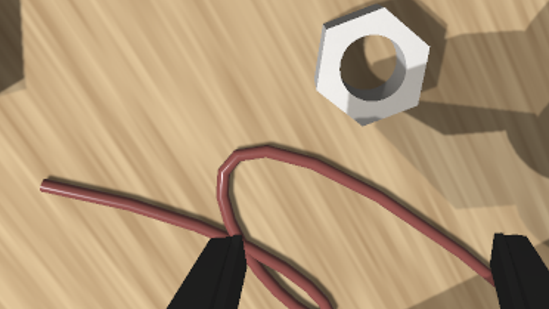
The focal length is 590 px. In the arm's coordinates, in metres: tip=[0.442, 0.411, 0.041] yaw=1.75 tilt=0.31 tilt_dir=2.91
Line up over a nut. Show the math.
Nut: pixel (394, 87)
Where the gripper would land: (337, 137)
Error right in the picture ≈ 0.021 m
Error up in the picture ≈ 0.024 m
Picture right, in the arm's axes = (cos(yaw), sin(yaw)) = (cos(1.75), sin(1.75)) = (-0.178, 0.984)
Picture up, in the arm's axes = (-sin(yaw), cos(yaw)) = (-0.984, -0.178)
Move = error right * picture right + error up * picture up = 0.021 * (-0.178, 0.984) + 0.024 * (-0.984, -0.178) = (-0.027, 0.016) m
Goal = tip + move = (0.442, 0.411) + (-0.027, 0.016) = (0.415, 0.427) m
Distance to move = sqrt((-0.027)^2 + 0.016^2) = 0.031 m
Lined up already (within 0.02 m)? 0.031 >= 0.02, so no
